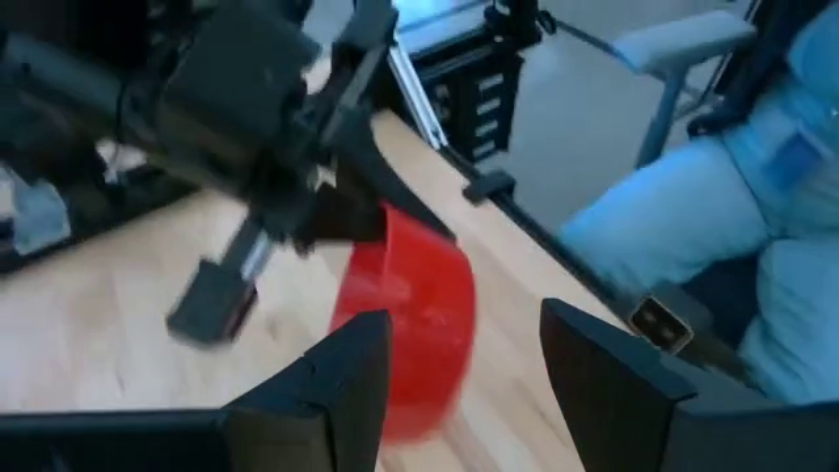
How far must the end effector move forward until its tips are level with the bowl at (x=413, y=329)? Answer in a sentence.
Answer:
Along where the gripper points, the separation between its tips and the bowl at (x=413, y=329) is 4.5 centimetres.
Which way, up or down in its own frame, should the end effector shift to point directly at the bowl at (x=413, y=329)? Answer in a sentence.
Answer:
For pointing at the bowl at (x=413, y=329), the required vertical shift in the end effector's frame is down.
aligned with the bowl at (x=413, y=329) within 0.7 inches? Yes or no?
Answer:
no
